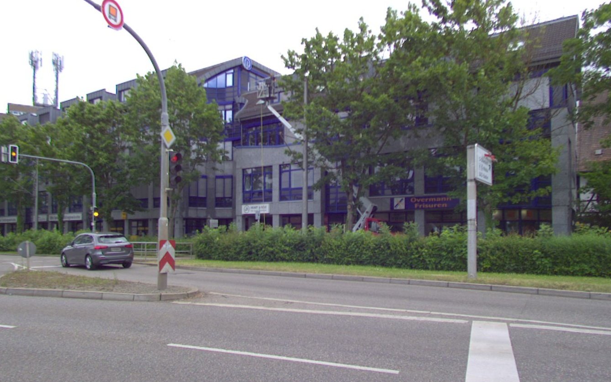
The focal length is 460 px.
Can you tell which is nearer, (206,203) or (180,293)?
(180,293)

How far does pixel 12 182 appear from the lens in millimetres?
49850

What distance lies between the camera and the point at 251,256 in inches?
875

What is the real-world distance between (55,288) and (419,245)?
12446mm

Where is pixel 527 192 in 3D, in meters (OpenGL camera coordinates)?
(12.37, -0.11, -25.85)

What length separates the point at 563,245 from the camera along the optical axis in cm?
1484

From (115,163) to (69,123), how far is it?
16.8ft

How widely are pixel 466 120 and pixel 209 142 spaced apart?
19.9 m

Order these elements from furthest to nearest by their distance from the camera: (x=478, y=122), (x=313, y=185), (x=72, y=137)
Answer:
(x=72, y=137) → (x=313, y=185) → (x=478, y=122)

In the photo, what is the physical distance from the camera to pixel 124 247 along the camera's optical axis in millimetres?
18227

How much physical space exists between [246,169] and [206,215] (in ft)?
26.7

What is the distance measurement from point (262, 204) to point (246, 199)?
1875mm

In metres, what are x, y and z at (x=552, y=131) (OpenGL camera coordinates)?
(13.38, 3.14, -25.43)

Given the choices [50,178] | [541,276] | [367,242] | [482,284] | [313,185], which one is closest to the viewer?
[482,284]

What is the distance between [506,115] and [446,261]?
8.42 meters

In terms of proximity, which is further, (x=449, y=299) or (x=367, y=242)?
(x=367, y=242)

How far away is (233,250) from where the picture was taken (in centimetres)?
2261

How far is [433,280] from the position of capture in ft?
37.9

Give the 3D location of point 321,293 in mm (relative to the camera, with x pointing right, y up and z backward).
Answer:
(376, -2308, -10433)

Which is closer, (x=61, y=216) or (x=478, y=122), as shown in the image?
(x=478, y=122)

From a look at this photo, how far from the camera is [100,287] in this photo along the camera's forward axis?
11.1 m

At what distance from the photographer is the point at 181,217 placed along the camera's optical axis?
41027 mm

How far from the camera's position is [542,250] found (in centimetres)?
1527
